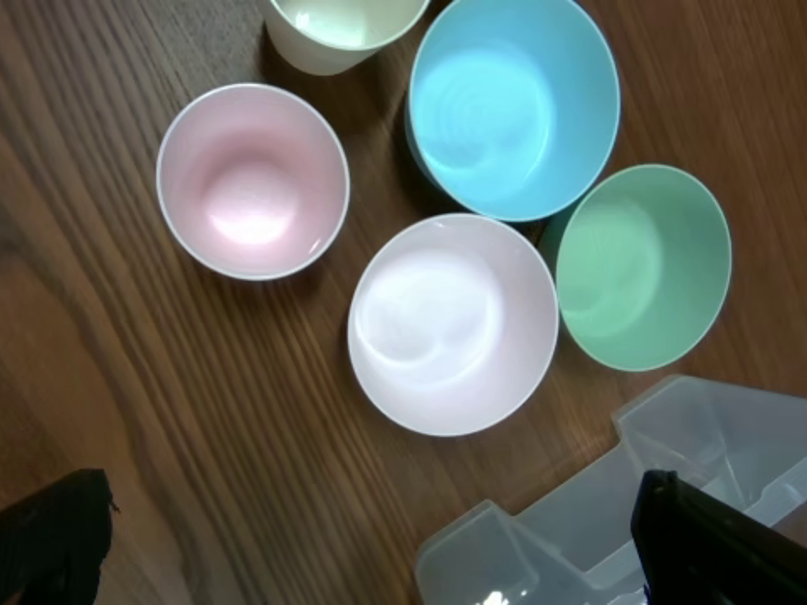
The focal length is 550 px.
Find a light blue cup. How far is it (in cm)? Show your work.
Position in the image: (515, 99)
Edge pixels: (409, 110), (619, 110)
Apparent span = 619 - 409 = 210 px
Physical span ≈ 11.4 cm
Depth = focal length * physical span / apparent span = 550 * 11.4 / 210 = 29.9 cm
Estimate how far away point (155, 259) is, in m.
0.291
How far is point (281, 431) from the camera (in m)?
0.321
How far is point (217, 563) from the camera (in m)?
0.323
